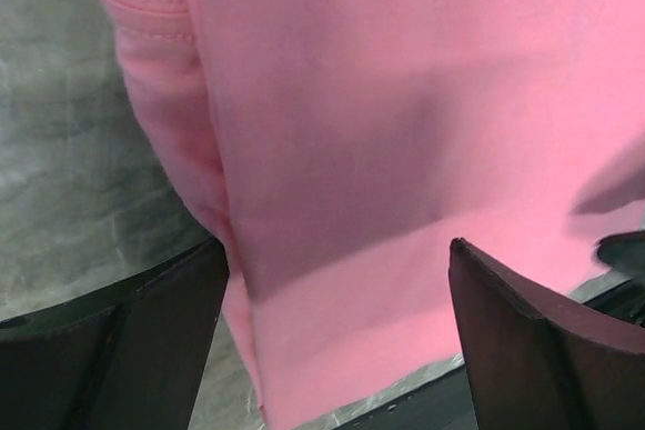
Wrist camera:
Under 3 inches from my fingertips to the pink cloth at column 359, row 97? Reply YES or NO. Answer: YES
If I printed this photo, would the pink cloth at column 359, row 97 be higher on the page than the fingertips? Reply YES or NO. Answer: YES
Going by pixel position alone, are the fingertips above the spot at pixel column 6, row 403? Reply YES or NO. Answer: YES
